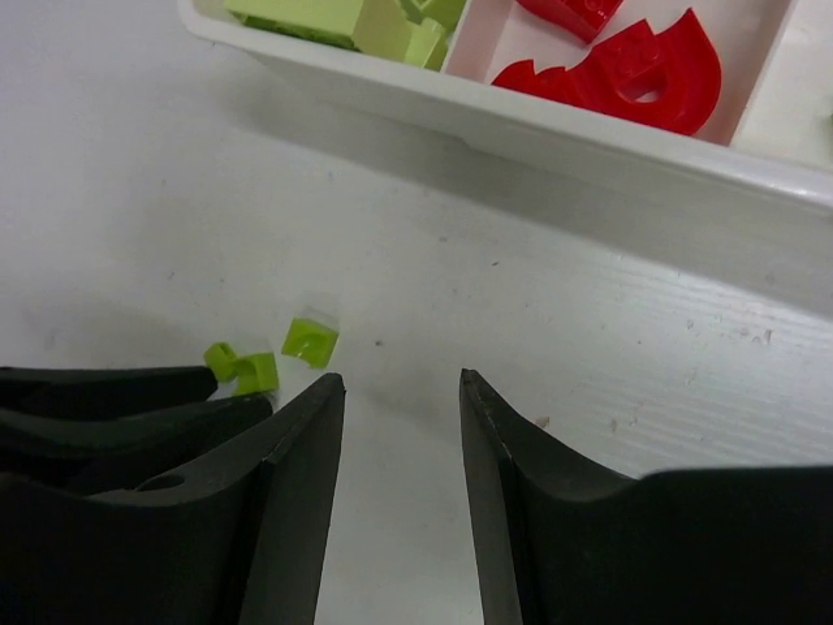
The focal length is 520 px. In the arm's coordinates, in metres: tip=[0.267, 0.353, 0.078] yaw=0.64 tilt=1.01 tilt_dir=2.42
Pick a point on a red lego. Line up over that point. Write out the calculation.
Red lego: at (643, 77)
Where the gripper would land: (449, 378)
Offset right in the image ≈ 0.072 m
Offset up in the image ≈ 0.095 m
Image right, in the arm's axes = (cos(yaw), sin(yaw)) = (cos(0.64), sin(0.64)) = (0.802, 0.597)
Image up, in the arm's axes = (-sin(yaw), cos(yaw)) = (-0.597, 0.802)
Move = offset right × image right + offset up × image up = 0.072 × (0.802, 0.597) + 0.095 × (-0.597, 0.802) = (0.001, 0.119) m
Target = tip + move = (0.267, 0.353) + (0.001, 0.119) = (0.268, 0.472) m
Distance to move = √(0.001² + 0.119²) = 0.119 m
Lined up before moving (within 0.02 m)? 0.119 ≥ 0.02, so no
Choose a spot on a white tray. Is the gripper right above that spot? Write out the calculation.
White tray: at (773, 44)
Where the gripper would land: (449, 378)
Offset right in the image ≈ 0.108 m
Offset up in the image ≈ 0.099 m
Image right, in the arm's axes = (cos(yaw), sin(yaw)) = (cos(0.64), sin(0.64)) = (0.802, 0.597)
Image up, in the arm's axes = (-sin(yaw), cos(yaw)) = (-0.597, 0.802)
Move = offset right × image right + offset up × image up = 0.108 × (0.802, 0.597) + 0.099 × (-0.597, 0.802) = (0.028, 0.144) m
Target = tip + move = (0.267, 0.353) + (0.028, 0.144) = (0.295, 0.497) m
Distance to move = √(0.028² + 0.144²) = 0.147 m
Lined up (within 0.02 m)? 0.147 ≥ 0.02, so no
